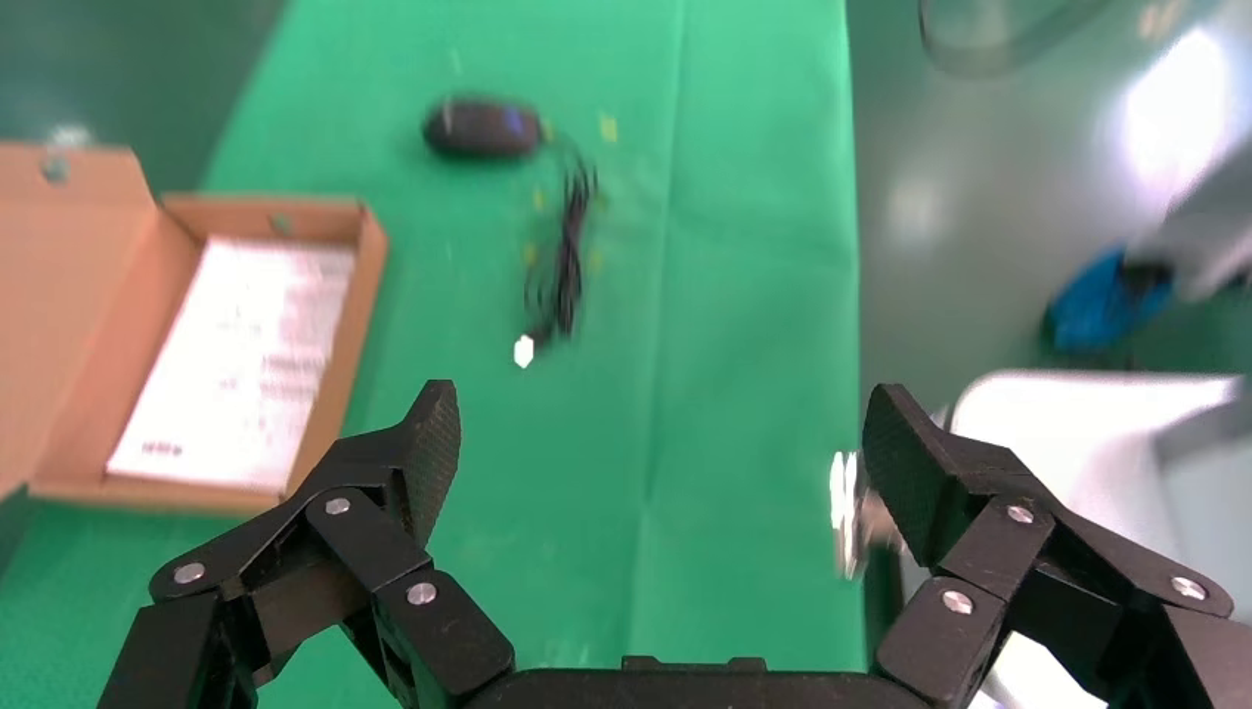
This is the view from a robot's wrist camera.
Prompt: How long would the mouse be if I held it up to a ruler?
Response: Probably 106 millimetres.

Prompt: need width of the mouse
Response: I'd put it at 55 millimetres.

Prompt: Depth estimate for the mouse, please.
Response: Approximately 579 millimetres.

